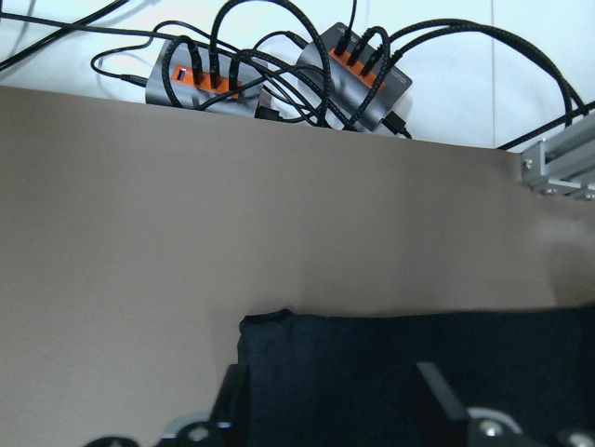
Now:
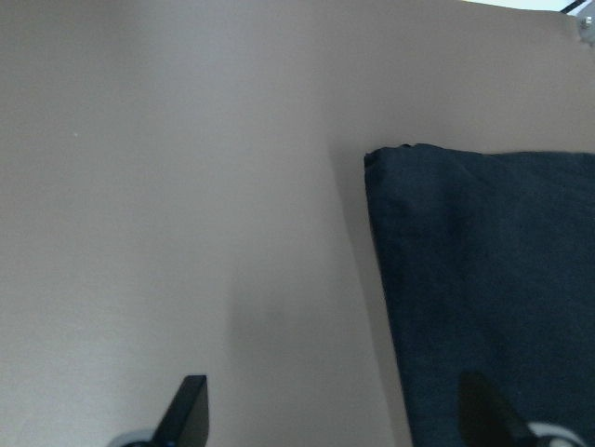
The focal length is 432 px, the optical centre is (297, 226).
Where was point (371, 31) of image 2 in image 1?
[255, 153]
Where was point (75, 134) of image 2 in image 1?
out of view
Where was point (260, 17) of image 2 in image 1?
[139, 138]
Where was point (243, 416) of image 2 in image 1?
out of view
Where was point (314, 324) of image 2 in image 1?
out of view
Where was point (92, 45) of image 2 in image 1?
out of view
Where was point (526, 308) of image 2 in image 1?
out of view
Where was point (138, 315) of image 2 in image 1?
out of view
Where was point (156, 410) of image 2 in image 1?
out of view
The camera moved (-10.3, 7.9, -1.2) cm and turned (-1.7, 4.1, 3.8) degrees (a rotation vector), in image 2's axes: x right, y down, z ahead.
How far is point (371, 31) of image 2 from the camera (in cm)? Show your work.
Same point in image 1: (255, 153)
Lens distortion: small
Without the rotation = (255, 153) rotated by (1.7, -4.1, -3.8) degrees = (218, 143)
Shift in x = 218 - 371 = -153 px
Pixels from centre = 218 - 297 = -79 px
Depth = (focal length * move right - pixels from centre * move ahead) / shift = (432 * (-10.3) - (-79) * (-1.2)) / (-153) = (-4449.6 - 94.8) / (-153) = -4544.4 / (-153) = 29.7 cm
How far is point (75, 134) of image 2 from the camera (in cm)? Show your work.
Same point in image 1: out of view, so can't triangulate
Depth: about 24.6 cm
